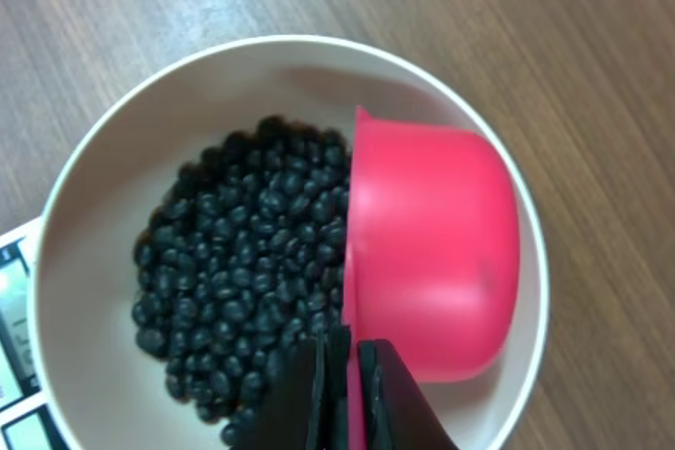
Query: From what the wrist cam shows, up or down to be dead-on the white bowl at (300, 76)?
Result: Move up in the image.
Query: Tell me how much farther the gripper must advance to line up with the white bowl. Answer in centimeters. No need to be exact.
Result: Close to 12 cm.
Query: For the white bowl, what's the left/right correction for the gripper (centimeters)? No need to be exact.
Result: About 2 cm to the left, I think.
